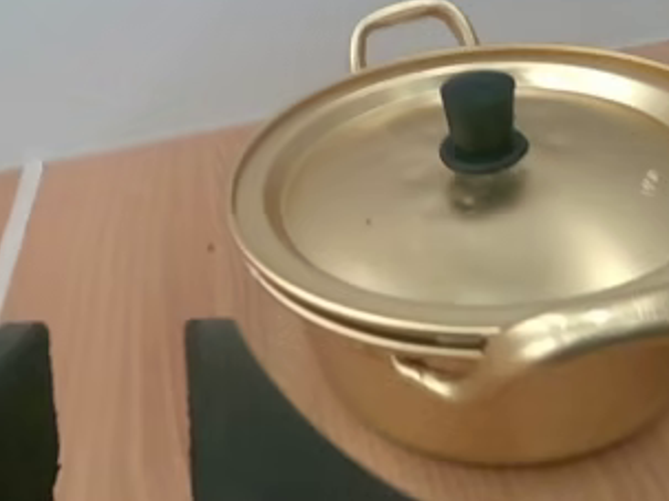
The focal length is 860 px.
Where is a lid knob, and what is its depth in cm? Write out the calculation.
Pixel: (478, 120)
Edges: (481, 71), (485, 170)
Size in the image = sqrt((485 - 481)^2 + (170 - 71)^2) = 99 px
True size: about 3.1 cm
Depth = focal length * true size / size in the image = 860 * 3.1 / 99 = 26.9 cm
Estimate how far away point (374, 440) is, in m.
0.286
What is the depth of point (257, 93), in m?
0.492
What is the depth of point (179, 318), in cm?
36.5
